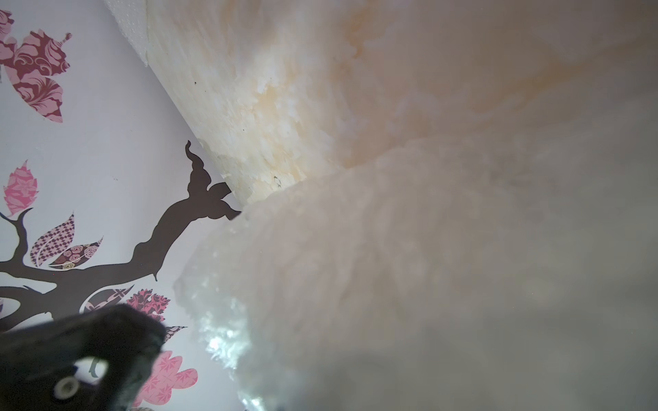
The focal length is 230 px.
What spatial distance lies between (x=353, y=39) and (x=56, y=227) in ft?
1.88

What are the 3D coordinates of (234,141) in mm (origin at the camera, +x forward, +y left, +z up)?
(288, 108, 66)

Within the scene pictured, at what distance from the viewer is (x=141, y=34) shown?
0.33 metres

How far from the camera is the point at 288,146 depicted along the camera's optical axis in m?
0.18

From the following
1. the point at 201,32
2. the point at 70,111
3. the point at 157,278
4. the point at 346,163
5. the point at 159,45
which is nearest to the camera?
the point at 346,163

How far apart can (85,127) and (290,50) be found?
0.50 metres

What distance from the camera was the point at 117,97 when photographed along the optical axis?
434 millimetres

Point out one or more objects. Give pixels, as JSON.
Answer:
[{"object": "wrap", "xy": [391, 267]}]

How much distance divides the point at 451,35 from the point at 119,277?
1.994 ft

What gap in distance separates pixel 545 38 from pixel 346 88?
0.229 feet

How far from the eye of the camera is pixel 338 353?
63 millimetres

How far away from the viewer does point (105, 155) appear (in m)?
0.43

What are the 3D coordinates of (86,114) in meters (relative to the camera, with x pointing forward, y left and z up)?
(0.412, 0.421, 0.139)

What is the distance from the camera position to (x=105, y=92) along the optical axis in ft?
1.39

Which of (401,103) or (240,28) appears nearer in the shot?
(401,103)

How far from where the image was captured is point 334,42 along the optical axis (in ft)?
0.33

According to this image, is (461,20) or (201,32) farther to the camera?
(201,32)

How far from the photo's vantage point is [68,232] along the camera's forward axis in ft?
1.34
